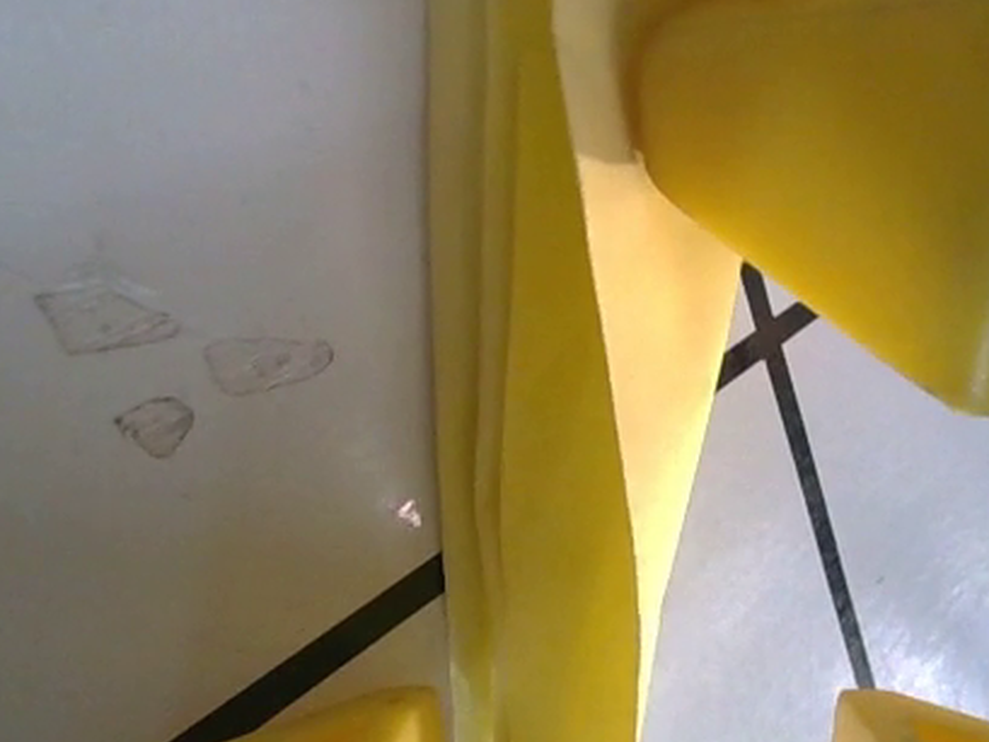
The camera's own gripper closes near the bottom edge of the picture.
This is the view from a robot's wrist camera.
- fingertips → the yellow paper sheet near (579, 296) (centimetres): 4
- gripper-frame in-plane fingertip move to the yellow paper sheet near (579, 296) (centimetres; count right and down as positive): [-1, -4]
